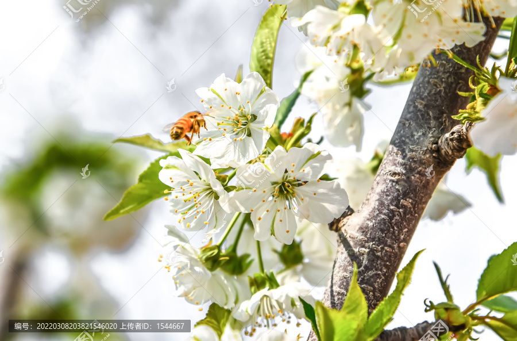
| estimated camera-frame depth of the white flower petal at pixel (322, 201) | 13.7 cm. |
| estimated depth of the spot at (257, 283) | 15.7 cm. |
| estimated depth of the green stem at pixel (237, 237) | 17.2 cm. |
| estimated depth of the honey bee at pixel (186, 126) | 17.5 cm. |
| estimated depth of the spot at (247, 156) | 13.9 cm. |
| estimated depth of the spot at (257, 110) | 14.2 cm. |
